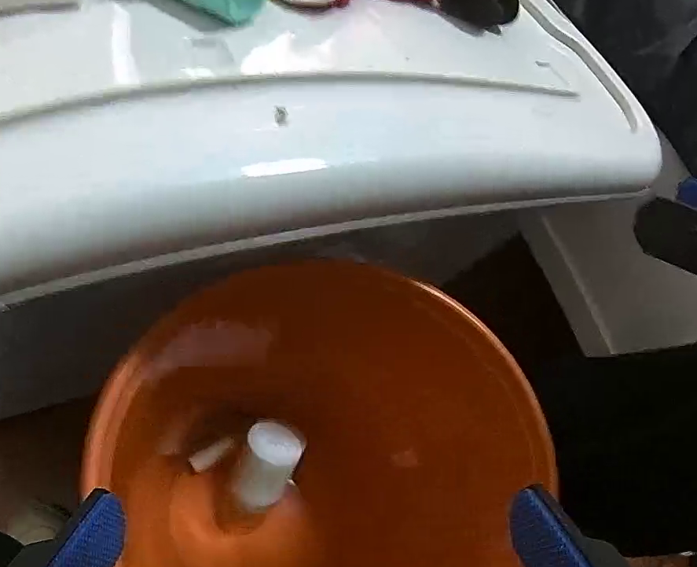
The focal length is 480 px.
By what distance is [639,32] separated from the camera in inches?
13.89

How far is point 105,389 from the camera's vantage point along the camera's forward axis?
7.39 inches

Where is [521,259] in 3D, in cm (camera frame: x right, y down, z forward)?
(22.2, -3.6, 59.8)

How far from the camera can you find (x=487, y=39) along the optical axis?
28.4cm

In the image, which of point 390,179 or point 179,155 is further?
point 390,179

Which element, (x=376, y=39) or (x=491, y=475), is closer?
(x=376, y=39)

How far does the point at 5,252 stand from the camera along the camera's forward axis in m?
0.123

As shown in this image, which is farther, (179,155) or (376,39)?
(376,39)

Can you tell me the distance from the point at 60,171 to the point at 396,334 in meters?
0.207

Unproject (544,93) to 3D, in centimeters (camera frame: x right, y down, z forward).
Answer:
(12.4, -12.4, 27.5)

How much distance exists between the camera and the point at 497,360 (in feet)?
0.874

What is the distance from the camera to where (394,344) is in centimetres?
29.6

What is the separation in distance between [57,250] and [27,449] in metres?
0.389

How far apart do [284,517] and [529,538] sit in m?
0.308

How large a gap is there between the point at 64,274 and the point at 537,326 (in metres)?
0.568

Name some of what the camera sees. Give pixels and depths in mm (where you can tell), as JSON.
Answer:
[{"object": "orange bin", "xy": [474, 402], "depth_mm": 286}, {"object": "green-and-white bottle", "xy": [268, 462]}]

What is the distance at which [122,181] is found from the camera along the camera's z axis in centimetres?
14.5

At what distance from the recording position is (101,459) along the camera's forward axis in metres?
0.174
